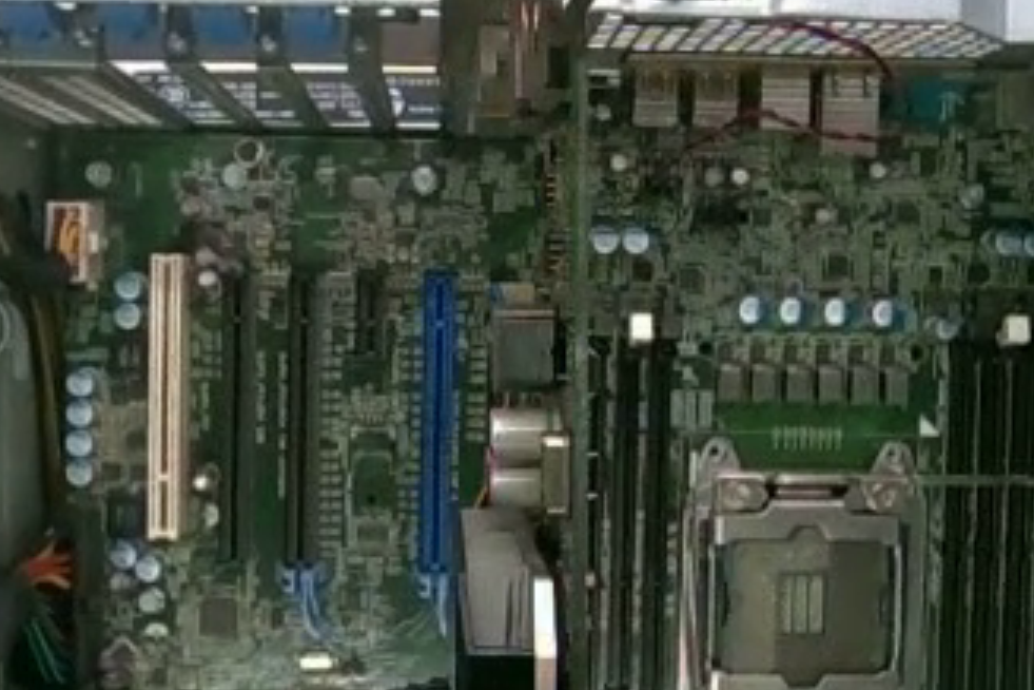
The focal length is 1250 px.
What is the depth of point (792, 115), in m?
0.36
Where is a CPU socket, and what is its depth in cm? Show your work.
Position in the image: (798, 644)
Endpoints: (682, 602), (926, 606)
Apparent size = √((926 − 682)² + (606 − 602)²) = 244 px
Physical size ≈ 7.7 cm
Distance from the camera = focal length × physical size / apparent size = 1250 × 7.7 / 244 = 39.4 cm
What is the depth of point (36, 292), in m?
0.37
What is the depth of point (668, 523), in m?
0.39
